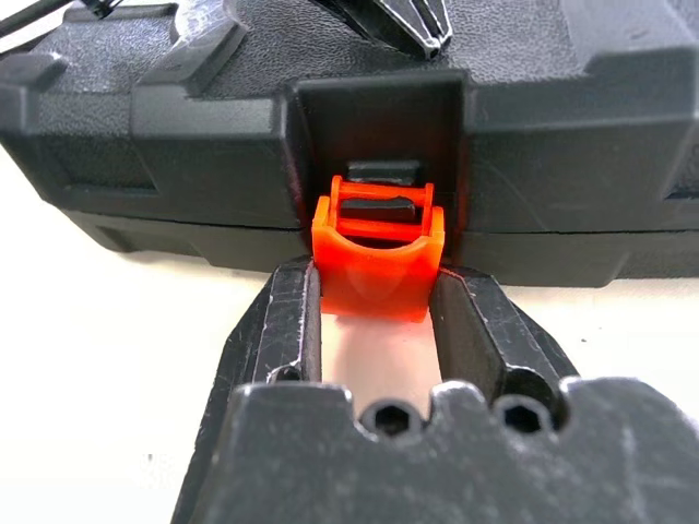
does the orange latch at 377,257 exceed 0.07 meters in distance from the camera yes
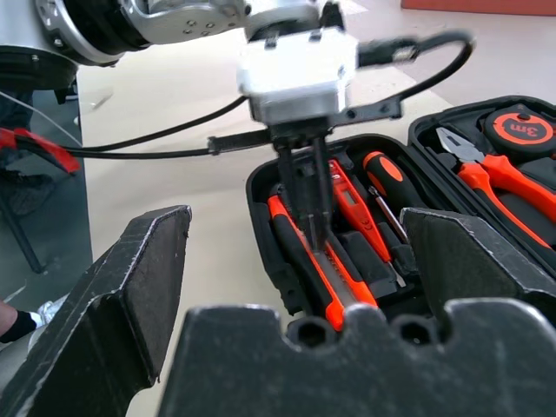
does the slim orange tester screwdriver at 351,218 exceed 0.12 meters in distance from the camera yes
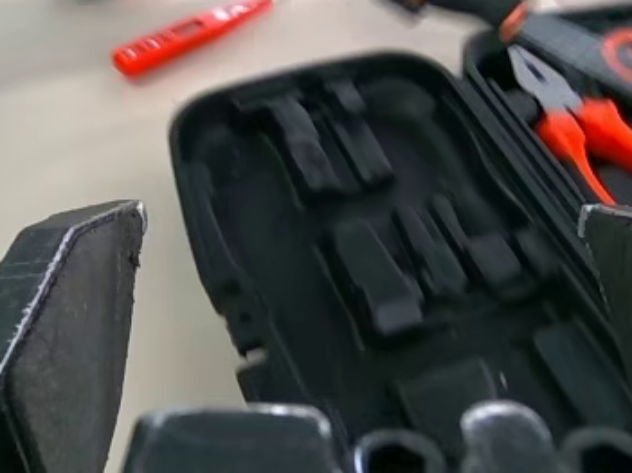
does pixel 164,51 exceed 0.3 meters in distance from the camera yes
